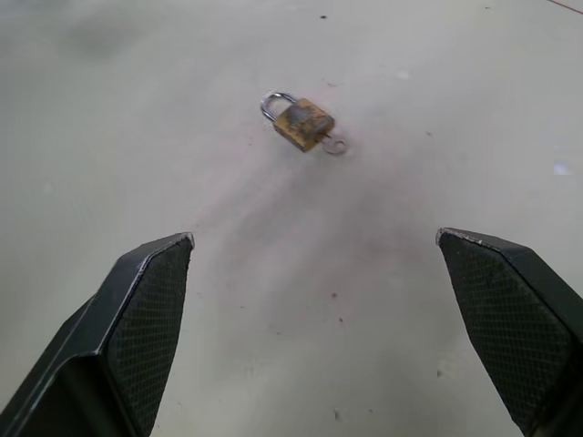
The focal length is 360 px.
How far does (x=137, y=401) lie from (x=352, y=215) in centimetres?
11.1

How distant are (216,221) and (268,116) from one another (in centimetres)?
6.2

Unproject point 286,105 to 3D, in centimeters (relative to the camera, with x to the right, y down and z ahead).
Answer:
(0.0, -5.9, 18.8)

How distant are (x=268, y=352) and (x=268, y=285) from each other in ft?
0.088

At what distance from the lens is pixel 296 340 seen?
0.431ft

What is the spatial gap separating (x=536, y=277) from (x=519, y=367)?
0.018 metres

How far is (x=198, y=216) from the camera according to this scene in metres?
0.168

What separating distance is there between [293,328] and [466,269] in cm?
6.9

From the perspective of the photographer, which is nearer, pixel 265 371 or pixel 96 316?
pixel 96 316

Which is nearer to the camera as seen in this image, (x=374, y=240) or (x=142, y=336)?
(x=142, y=336)

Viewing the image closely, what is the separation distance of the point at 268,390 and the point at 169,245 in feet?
0.220

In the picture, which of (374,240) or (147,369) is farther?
(374,240)

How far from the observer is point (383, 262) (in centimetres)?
14.0

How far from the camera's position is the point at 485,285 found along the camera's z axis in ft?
0.261

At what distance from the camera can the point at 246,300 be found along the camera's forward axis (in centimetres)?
14.3

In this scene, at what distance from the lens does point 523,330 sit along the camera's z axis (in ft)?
0.220

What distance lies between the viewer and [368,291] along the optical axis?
0.135 meters

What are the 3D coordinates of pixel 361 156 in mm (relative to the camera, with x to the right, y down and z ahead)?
(35, -29, 167)

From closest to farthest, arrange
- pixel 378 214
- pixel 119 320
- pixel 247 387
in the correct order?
pixel 119 320, pixel 247 387, pixel 378 214

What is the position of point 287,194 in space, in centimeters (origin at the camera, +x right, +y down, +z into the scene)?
(0.0, -1.1, 16.6)

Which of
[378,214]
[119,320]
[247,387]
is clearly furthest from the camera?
[378,214]

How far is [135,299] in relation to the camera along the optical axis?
6.6 centimetres

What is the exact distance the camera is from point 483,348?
8.0 centimetres
